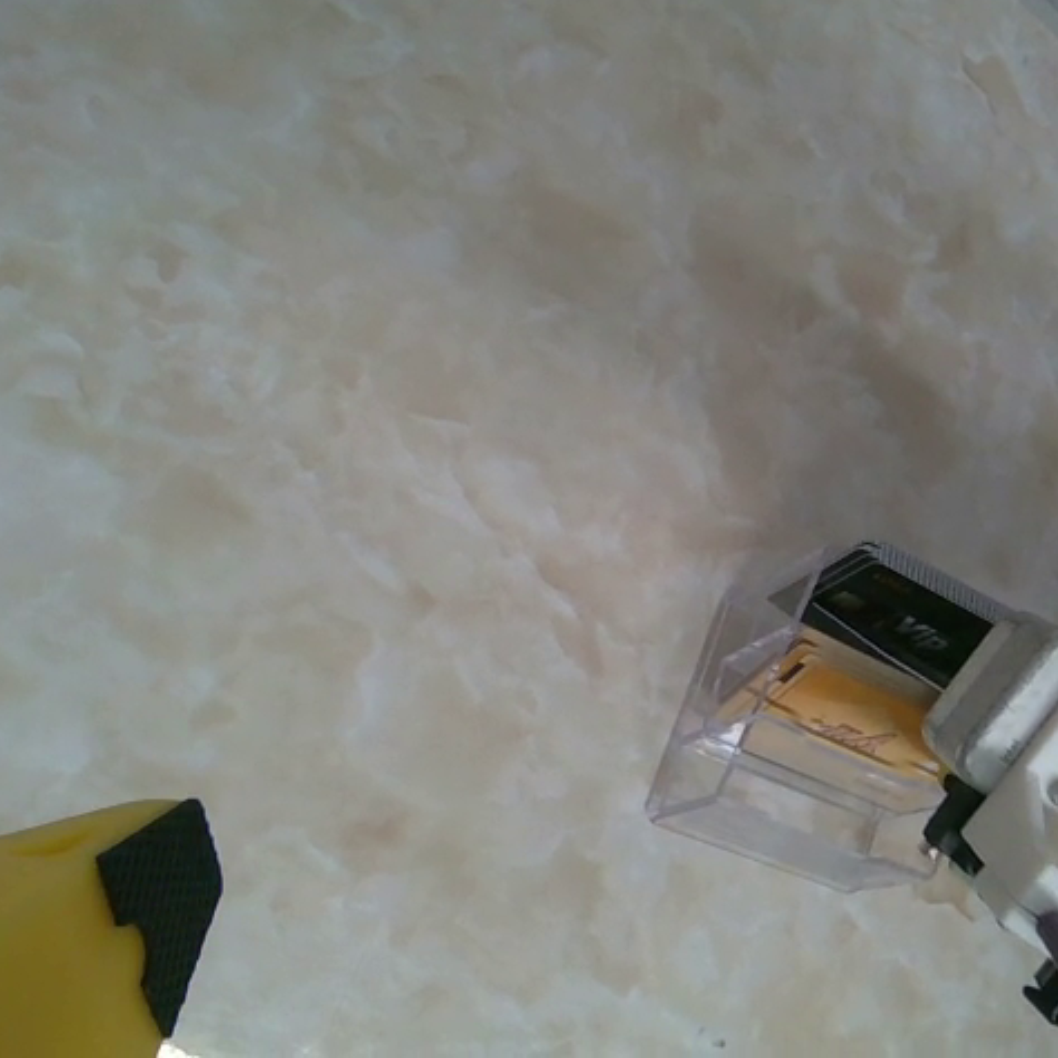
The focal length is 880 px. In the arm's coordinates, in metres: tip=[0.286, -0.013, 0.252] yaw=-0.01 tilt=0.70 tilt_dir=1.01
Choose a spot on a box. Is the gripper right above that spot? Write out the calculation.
Box: pixel (797, 768)
Going straight down, the gripper lands at: (369, 700)
Gap right in the image ≈ 0.175 m
Gap up in the image ≈ -0.031 m
Image right, in the arm's axes = (cos(yaw), sin(yaw)) = (cos(-0.01), sin(-0.01)) = (1.000, -0.010)
Image up, in the arm's axes = (-sin(yaw), cos(yaw)) = (0.010, 1.000)
Move = gap right × image right + gap up × image up = 0.175 × (1.000, -0.010) + (-0.031) × (0.010, 1.000) = (0.175, -0.033) m
New position = tip + move = (0.286, -0.013) + (0.175, -0.033) = (0.461, -0.046) m
Length of the move = √(0.175² + (-0.033)²) = 0.178 m
Lined up (within 0.02 m)? 0.178 ≥ 0.02, so no
